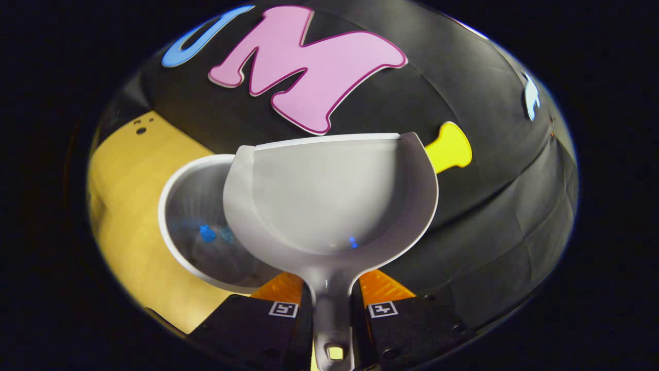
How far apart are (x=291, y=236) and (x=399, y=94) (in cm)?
33.6

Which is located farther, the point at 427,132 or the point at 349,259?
the point at 427,132

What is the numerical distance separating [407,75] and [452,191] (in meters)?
0.365

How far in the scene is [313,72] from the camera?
0.242m

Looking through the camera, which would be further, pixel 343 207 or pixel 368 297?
pixel 343 207

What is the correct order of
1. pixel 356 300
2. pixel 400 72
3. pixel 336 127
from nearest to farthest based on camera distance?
pixel 356 300, pixel 400 72, pixel 336 127

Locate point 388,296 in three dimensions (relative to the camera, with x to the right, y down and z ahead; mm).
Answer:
(34, 71, 73)

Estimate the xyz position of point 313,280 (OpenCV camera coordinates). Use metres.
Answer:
(-0.012, 0.071, 0.098)

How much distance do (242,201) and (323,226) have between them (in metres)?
0.082

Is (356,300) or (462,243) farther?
(462,243)

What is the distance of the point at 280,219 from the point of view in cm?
14.8

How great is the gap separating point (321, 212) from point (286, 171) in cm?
5.6

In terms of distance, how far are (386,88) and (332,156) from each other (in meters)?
0.238

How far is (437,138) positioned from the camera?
300mm

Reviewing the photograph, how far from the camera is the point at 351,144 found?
15.5cm

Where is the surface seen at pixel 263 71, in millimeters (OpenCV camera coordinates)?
(-140, -281, 239)

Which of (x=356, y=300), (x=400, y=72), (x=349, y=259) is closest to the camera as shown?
(x=356, y=300)

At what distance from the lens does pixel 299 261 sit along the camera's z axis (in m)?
0.120

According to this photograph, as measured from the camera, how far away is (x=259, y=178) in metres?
0.156

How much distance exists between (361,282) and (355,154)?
0.124 meters

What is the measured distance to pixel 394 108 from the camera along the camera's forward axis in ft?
0.921

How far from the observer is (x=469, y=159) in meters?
0.313

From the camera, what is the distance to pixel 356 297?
0.077 metres
